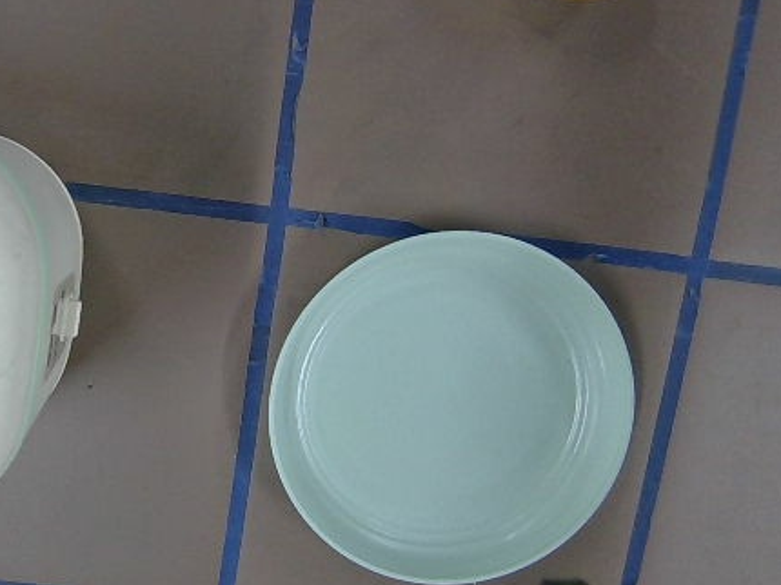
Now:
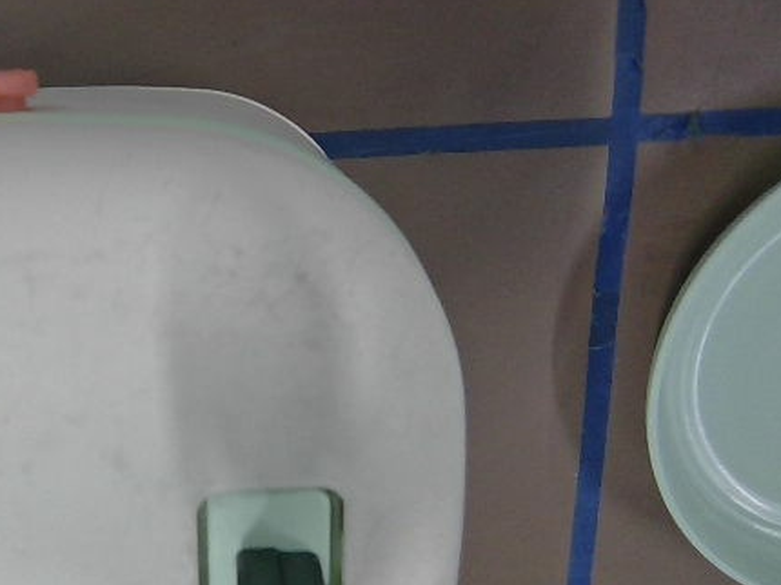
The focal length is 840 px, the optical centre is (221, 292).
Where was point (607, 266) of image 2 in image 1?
[262, 306]
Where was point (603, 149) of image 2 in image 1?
[264, 226]
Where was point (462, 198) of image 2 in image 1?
[169, 243]
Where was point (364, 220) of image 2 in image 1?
out of view
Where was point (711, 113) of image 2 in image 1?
[333, 214]
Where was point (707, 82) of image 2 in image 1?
[331, 193]
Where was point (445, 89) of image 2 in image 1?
[165, 169]
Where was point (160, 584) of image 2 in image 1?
out of view
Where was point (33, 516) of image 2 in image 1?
out of view
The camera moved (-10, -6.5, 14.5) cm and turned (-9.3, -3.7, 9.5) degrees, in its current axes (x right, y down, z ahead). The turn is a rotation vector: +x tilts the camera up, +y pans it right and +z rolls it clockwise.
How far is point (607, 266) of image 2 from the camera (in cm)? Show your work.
Match in image 1: (262, 306)
Lens distortion: small
With the camera's turn undone = (262, 306) rotated by (9.3, 3.7, -9.5) degrees = (308, 157)
Shift in x = 308 - 607 = -299 px
Pixels from centre = 308 - 221 = 87 px
Depth = (focal length × move right - pixels from centre × move ahead) / shift = (840 × (-10) - 87 × 14.5) / (-299) = (-8400 - 1261.5) / (-299) = -9661.5 / (-299) = 32.3 cm
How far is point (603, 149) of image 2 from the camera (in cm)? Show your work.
Match in image 1: (264, 226)
Lens distortion: small
With the camera's turn undone = (264, 226) rotated by (9.3, 3.7, -9.5) degrees = (297, 75)
Shift in x = 297 - 603 = -306 px
Pixels from centre = 297 - 221 = 76 px
Depth = (focal length × move right - pixels from centre × move ahead) / shift = (840 × (-10) - 76 × 14.5) / (-306) = (-8400 - 1102) / (-306) = -9502 / (-306) = 31.1 cm
